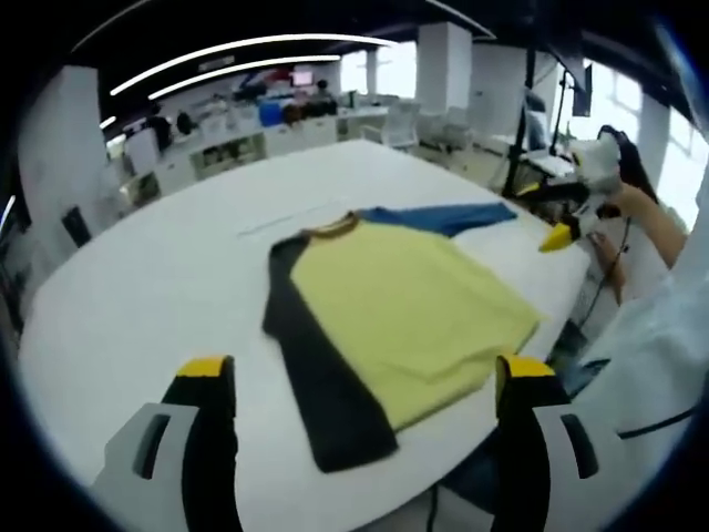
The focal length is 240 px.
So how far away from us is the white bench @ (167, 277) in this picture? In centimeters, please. 37.9 cm.
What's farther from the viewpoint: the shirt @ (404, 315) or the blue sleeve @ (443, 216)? The blue sleeve.
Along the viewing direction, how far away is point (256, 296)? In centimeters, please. 35.3 cm.
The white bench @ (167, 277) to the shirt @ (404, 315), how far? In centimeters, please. 48.9 cm.
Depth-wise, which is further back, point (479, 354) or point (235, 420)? Point (479, 354).
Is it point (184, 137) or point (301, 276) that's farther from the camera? Point (184, 137).
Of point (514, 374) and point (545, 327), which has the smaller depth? Point (514, 374).
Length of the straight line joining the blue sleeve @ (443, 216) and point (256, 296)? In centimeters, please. 43.6 cm.
